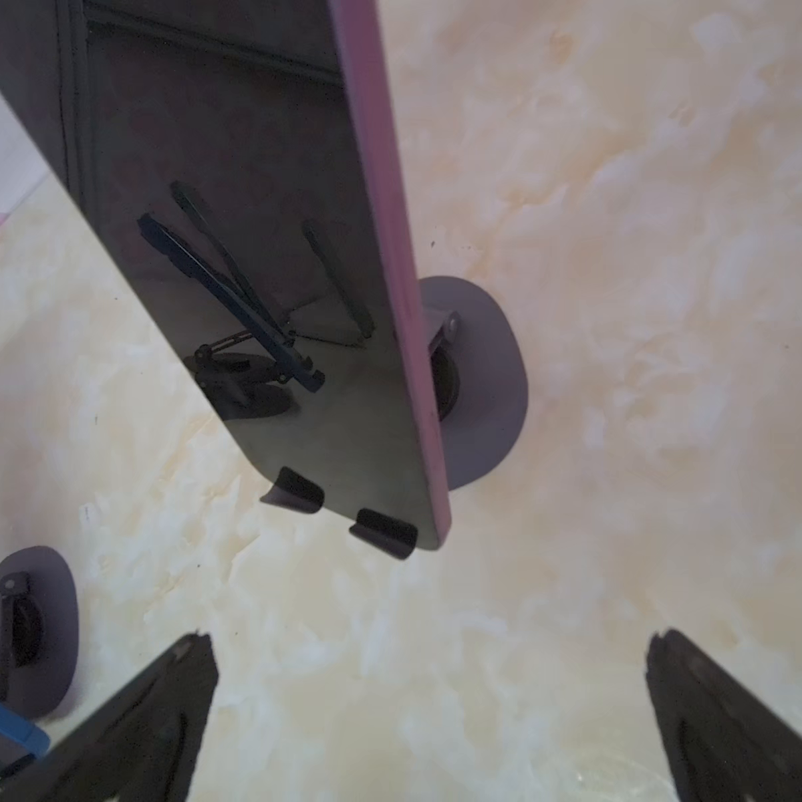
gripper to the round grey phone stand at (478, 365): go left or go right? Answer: right
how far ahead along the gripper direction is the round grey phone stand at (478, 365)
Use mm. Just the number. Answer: 101
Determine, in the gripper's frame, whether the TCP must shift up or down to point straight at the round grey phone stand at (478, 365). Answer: up
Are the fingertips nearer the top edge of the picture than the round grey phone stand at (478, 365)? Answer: no
